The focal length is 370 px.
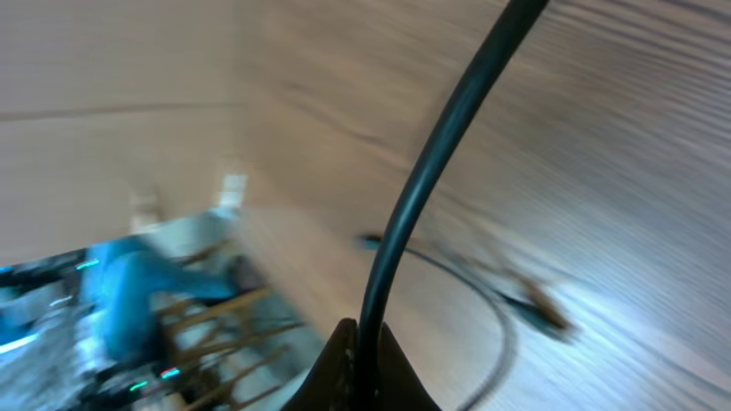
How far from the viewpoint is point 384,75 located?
0.930 feet

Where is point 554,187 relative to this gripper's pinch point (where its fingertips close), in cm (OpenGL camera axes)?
(11.4, 4.5, -12.8)

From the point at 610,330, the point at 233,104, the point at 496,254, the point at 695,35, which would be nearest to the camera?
the point at 695,35

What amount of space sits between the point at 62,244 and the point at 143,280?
1068 millimetres

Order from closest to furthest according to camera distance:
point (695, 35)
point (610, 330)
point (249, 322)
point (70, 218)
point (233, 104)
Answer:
point (695, 35)
point (610, 330)
point (70, 218)
point (233, 104)
point (249, 322)

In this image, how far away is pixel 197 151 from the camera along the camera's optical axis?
0.42m

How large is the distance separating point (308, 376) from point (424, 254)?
0.25 meters

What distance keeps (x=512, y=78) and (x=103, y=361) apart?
1.55 m

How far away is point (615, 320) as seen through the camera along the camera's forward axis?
220 mm

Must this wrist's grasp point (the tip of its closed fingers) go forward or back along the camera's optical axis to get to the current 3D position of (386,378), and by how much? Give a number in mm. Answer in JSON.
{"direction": "back", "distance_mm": 32}

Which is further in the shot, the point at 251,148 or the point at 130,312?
the point at 130,312

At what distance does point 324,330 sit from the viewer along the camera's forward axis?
436 mm

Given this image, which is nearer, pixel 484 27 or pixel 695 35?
pixel 695 35

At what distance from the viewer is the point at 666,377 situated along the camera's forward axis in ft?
0.69

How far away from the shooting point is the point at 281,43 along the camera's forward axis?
1.153 feet

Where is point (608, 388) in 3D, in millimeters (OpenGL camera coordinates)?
(154, -116, -234)

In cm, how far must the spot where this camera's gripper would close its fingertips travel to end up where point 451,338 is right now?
23.9

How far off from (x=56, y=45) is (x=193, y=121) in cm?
13.1

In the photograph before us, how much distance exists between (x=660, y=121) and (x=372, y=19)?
19.6cm

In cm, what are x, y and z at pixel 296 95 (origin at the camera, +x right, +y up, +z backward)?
(-6.8, 10.7, -35.8)

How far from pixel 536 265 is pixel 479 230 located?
44 mm

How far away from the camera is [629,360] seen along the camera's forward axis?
22.0 cm

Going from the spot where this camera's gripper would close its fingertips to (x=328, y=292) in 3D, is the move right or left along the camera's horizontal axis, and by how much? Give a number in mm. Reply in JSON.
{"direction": "left", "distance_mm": 41}

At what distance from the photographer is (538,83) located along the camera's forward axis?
0.21 meters

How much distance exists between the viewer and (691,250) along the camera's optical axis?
7.35 inches

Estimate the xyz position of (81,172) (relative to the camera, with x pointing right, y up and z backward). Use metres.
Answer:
(-0.263, 0.031, -0.339)

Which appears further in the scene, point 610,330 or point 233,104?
point 233,104
